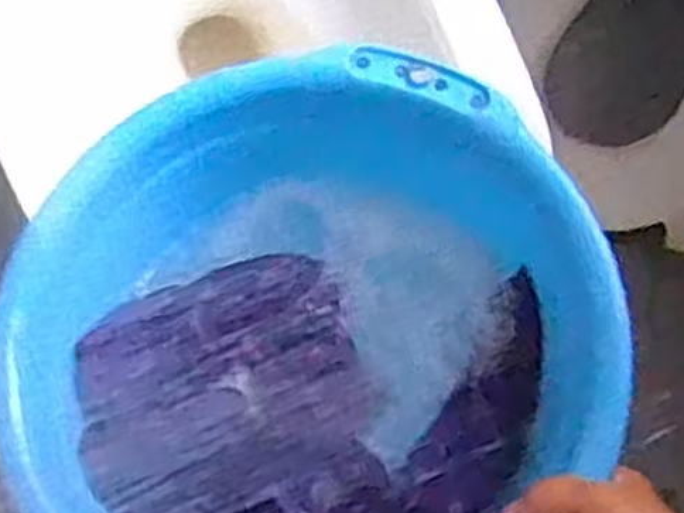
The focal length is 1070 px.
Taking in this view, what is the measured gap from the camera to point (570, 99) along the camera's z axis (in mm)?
1199

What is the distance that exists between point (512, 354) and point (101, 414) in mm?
240

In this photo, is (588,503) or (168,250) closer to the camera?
(588,503)

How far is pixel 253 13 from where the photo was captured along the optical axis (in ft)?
3.203

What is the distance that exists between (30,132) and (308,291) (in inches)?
17.10

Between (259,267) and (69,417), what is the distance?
14.1 centimetres

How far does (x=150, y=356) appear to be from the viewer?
62.8 cm

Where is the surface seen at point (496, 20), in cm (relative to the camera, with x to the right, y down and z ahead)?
(11.9, -18.2, 81.7)

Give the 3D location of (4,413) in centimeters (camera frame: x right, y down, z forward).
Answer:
(-17.1, 8.0, 55.3)

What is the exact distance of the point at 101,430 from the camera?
2.000ft

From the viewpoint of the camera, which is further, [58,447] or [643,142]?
[643,142]

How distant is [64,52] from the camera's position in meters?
0.945

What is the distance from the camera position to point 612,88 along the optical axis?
115.8cm

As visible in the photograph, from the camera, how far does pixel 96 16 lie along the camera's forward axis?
936mm

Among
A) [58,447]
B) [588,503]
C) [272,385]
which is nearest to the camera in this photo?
[588,503]

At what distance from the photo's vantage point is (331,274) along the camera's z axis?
65.3 cm

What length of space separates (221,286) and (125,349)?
0.068 meters

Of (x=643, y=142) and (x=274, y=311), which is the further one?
(x=643, y=142)

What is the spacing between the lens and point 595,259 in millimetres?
558

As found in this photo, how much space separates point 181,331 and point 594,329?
240 millimetres

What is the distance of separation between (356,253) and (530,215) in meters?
0.127

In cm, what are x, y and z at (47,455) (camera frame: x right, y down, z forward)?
(-15.2, 10.3, 56.1)

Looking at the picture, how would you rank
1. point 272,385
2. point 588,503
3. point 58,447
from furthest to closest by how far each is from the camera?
point 272,385, point 58,447, point 588,503
